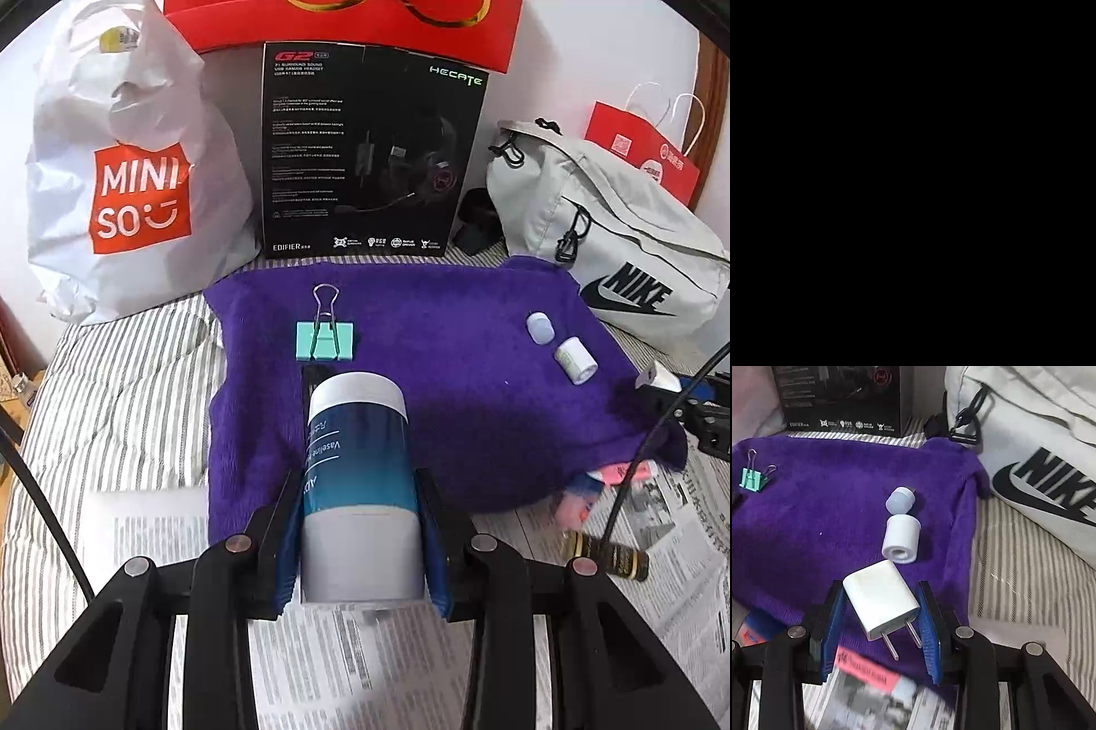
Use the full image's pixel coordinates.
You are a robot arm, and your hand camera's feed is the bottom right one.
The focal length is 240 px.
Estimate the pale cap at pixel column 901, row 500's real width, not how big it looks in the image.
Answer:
~3.0cm.
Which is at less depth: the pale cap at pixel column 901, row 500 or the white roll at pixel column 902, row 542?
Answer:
The white roll.
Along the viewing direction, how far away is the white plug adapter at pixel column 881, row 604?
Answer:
~10.2cm.
